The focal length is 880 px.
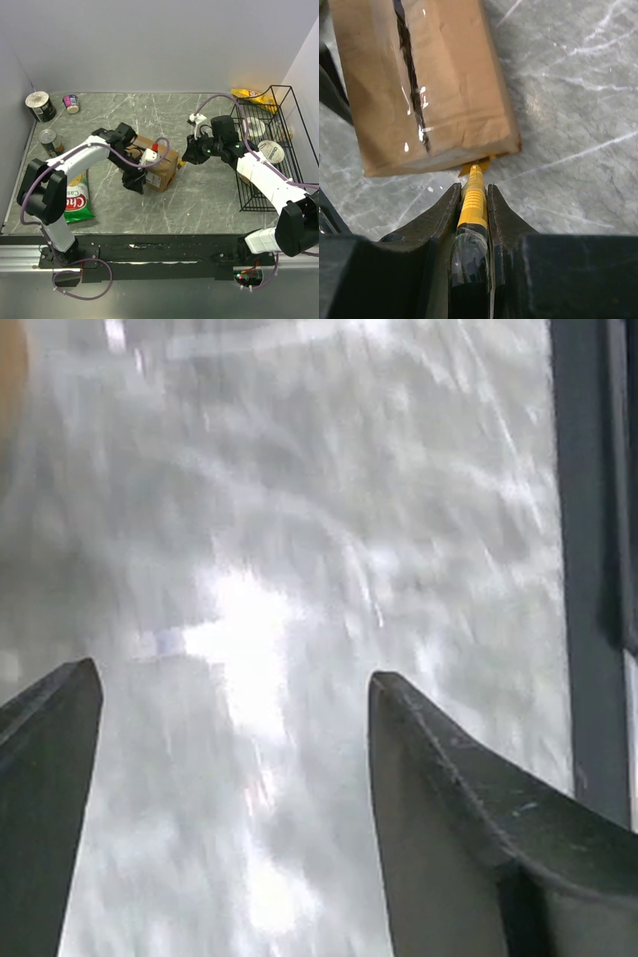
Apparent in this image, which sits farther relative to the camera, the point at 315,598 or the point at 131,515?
the point at 315,598

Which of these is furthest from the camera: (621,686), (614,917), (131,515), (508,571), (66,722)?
(621,686)

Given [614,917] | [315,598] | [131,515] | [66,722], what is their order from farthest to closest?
[315,598] → [131,515] → [66,722] → [614,917]

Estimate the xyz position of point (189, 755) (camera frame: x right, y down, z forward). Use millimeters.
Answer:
(-37, 33, 250)

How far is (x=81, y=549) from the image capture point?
0.759ft

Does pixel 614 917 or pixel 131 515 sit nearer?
pixel 614 917

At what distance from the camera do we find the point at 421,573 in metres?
0.268

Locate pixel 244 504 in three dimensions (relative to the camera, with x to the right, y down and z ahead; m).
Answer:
(-0.021, -0.038, 0.245)

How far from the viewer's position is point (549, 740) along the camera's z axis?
29.3cm

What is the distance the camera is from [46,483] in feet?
0.740

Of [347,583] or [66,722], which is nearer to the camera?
[66,722]

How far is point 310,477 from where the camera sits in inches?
9.89

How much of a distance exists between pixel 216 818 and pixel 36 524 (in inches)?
3.84

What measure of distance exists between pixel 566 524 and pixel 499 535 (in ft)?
0.087

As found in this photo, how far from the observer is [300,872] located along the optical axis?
0.876 ft

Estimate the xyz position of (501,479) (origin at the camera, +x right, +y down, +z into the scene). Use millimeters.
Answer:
(56, -49, 273)

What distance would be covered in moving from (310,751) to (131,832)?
0.186 ft

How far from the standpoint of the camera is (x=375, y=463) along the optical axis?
0.258 meters

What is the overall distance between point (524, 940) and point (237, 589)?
19.2 cm

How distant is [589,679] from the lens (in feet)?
0.975

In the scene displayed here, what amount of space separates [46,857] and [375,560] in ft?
0.531

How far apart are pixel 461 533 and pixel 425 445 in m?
0.029

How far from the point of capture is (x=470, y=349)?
0.264 m
